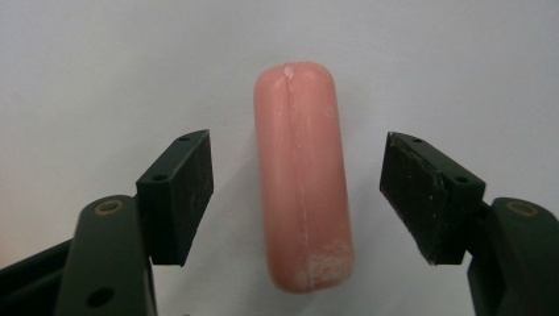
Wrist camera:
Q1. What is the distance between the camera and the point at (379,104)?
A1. Approx. 15.3 cm.

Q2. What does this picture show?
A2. A pink, sausage-shaped object lies on a plain pale surface between the two black fingers of a gripper.

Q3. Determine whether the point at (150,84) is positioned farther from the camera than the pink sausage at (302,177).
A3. Yes.

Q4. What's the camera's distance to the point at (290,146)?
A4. Approx. 9.5 cm.

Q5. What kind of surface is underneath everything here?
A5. A plain, pale grey-white surface

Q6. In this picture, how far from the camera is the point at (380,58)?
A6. Approx. 15.5 cm.

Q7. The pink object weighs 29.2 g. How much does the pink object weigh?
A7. 29.2 g

